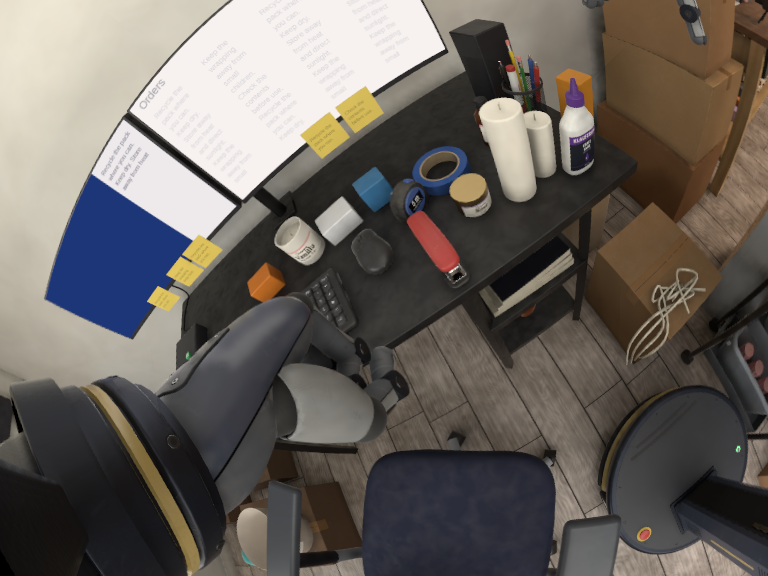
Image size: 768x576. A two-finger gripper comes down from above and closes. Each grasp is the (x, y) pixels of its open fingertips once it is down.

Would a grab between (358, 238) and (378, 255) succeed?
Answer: No

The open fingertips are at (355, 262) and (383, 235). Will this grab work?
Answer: Yes

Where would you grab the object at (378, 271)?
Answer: [[358, 268], [391, 240]]

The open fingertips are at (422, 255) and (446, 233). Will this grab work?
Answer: Yes

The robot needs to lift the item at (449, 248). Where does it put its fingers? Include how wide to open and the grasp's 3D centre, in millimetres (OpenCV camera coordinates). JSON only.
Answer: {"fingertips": [[420, 254], [449, 233]], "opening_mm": 57, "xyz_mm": [80, -69, 466]}

